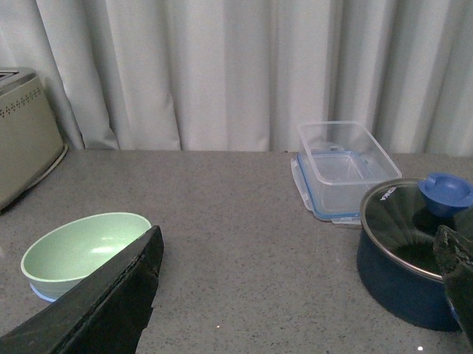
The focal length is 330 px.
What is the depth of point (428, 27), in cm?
58.6
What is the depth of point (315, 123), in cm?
66.4
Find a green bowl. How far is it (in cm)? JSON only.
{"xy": [79, 247], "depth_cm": 41.6}
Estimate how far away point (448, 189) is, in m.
0.356
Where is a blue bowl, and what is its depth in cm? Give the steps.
Location: (40, 292)
Endpoints: (28, 283), (123, 212)
Size in the image = sqrt((123 - 28)^2 + (283 - 212)^2) = 119 px
Actual size: about 12.8 cm
Distance from the camera = focal length * actual size / size in the image = 330 * 12.8 / 119 = 35.5 cm
